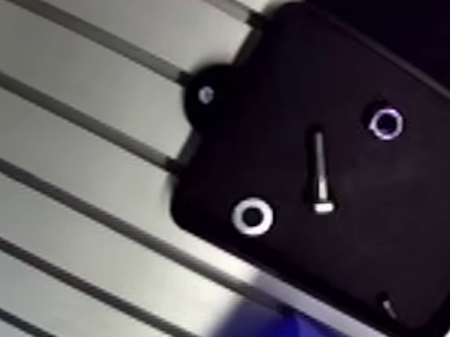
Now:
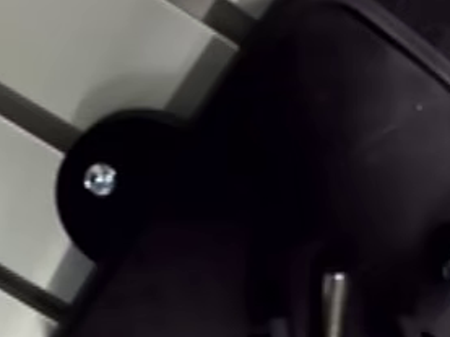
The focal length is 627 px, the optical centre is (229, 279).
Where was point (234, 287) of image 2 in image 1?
[270, 146]
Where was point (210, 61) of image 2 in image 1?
[251, 40]
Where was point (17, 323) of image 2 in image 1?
[155, 180]
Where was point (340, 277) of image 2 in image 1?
[319, 135]
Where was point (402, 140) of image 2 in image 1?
[341, 68]
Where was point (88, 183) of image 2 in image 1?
[201, 96]
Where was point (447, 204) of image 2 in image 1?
[368, 96]
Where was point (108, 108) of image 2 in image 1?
[205, 64]
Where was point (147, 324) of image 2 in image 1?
[227, 171]
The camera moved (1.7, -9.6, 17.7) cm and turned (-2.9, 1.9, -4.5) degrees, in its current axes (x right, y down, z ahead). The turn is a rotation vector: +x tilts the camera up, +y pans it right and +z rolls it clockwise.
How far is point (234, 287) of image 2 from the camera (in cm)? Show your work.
In image 1: (270, 146)
Lens distortion: small
With the camera's turn undone = (270, 146) rotated by (2.9, -1.9, 4.5) degrees = (261, 116)
Disparity in y = 116 - 287 = -171 px
Pixels from centre = 116 - 279 = -163 px
Depth = (focal length · move down - pixels from centre · move ahead) / disparity = (627 · (-9.6) - (-163) · 17.7) / (-171) = (-6019.2 - (-2885.1)) / (-171) = -3134.1 / (-171) = 18.3 cm
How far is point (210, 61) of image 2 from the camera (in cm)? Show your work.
In image 1: (251, 40)
Lens distortion: too large to triangulate
Depth ≈ 15.2 cm
